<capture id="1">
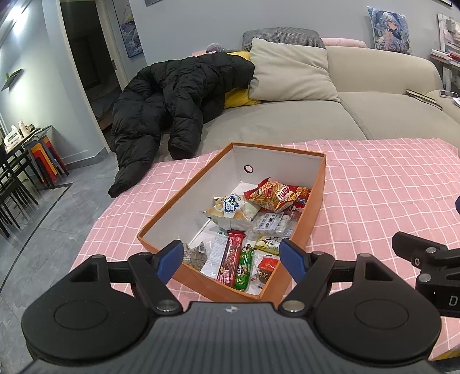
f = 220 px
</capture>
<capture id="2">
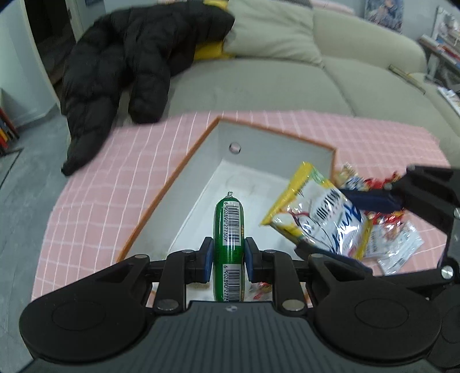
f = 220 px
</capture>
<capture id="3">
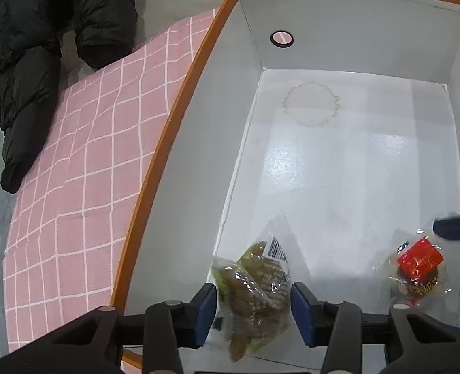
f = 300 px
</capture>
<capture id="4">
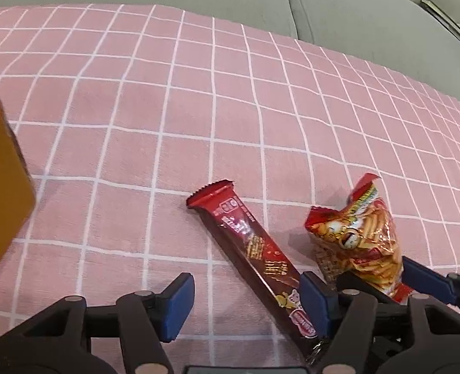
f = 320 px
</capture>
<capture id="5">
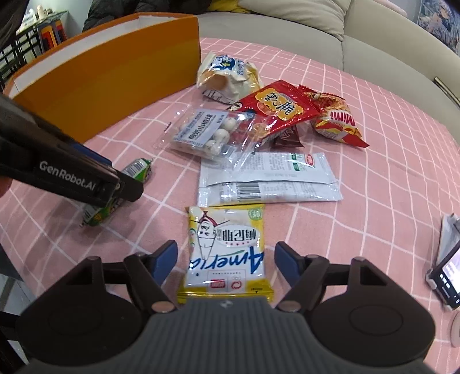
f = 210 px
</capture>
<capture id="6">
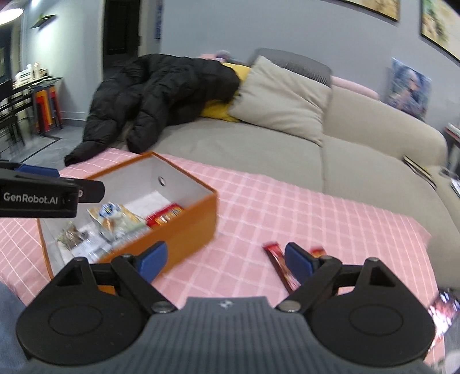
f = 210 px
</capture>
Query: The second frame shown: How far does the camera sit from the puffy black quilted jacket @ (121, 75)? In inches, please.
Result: 19.8in
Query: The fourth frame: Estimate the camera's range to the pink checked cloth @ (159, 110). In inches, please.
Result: 9.4in
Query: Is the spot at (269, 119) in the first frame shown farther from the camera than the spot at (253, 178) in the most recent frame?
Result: yes
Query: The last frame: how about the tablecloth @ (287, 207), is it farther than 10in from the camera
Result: yes
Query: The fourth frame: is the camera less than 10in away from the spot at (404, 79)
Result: no
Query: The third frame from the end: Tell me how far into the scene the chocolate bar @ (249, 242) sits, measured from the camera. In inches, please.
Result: 7.3in
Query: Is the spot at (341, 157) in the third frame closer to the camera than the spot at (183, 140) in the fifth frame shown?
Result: no
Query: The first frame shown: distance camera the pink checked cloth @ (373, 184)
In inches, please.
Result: 16.9in
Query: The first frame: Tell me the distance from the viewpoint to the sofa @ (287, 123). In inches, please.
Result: 29.6in
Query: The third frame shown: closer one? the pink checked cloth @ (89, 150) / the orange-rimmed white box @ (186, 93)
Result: the orange-rimmed white box
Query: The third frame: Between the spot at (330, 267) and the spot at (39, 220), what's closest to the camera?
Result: the spot at (330, 267)
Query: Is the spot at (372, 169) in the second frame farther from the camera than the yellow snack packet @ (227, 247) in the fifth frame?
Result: yes
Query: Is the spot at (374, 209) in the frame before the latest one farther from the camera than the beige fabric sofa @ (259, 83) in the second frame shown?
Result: no
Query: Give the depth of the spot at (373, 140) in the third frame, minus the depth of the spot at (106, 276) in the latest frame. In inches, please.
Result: 6.8in
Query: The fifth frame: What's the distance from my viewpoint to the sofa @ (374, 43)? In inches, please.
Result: 25.7in
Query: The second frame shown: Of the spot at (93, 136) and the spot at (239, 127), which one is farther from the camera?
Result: the spot at (93, 136)
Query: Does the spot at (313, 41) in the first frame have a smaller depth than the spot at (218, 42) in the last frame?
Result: yes
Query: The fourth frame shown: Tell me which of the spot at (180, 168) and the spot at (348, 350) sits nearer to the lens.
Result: the spot at (348, 350)
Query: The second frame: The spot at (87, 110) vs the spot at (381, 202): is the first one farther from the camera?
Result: yes
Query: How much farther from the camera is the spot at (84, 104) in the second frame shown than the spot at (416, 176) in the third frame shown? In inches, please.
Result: 10.0in
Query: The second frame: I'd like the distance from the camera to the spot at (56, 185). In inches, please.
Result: 38.3in
